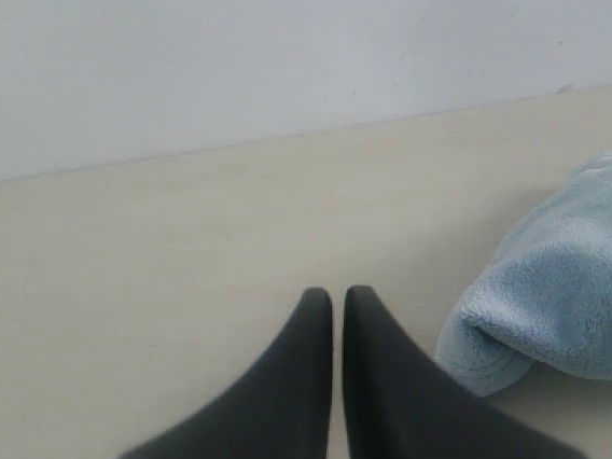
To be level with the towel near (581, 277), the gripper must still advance 0.143m.
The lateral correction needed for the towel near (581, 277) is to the right.
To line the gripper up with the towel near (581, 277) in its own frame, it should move 0.124m to the right and 0.057m down.
